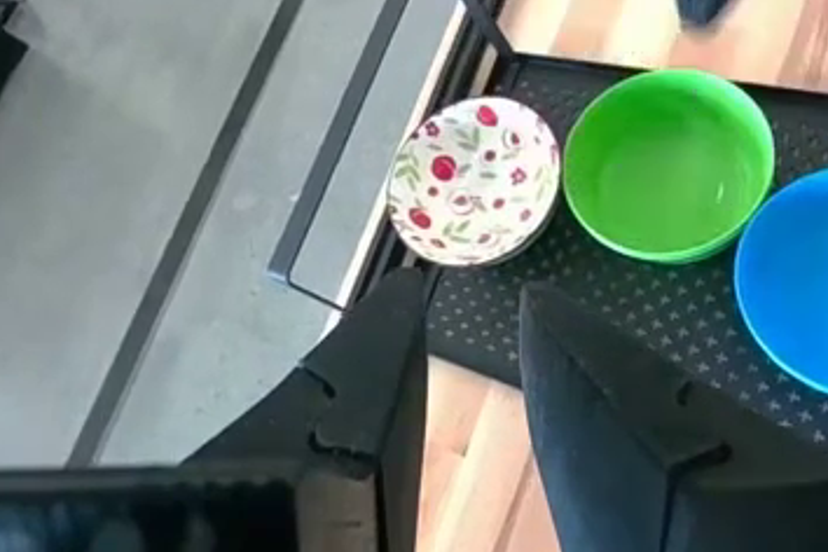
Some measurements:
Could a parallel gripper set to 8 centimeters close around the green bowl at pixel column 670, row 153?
no
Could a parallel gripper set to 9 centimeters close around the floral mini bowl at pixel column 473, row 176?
no
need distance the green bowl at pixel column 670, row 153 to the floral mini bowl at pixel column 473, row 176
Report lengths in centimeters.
13.4 centimeters
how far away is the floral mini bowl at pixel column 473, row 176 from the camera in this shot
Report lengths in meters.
0.541 meters
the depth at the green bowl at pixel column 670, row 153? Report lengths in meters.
0.487 meters
